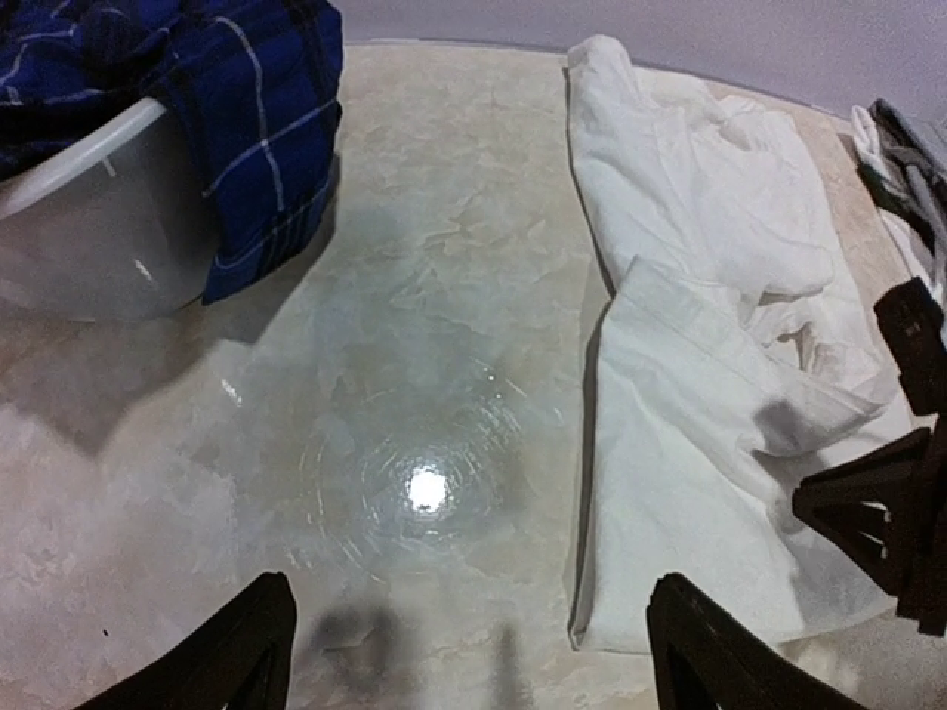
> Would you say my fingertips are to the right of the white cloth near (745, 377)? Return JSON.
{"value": false}
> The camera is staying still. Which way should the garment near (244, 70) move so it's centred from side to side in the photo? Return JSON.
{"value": "right"}
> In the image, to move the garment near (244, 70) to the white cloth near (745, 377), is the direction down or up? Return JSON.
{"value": "down"}
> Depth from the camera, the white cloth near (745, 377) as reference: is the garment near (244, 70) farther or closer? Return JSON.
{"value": "closer"}
